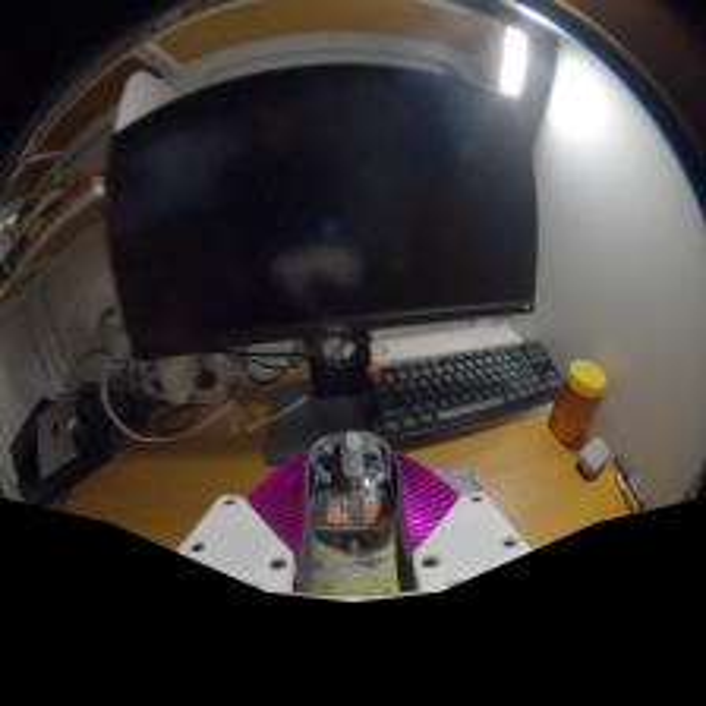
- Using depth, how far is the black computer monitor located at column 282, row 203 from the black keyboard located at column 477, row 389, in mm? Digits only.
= 369
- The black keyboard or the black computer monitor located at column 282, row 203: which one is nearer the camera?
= black computer monitor
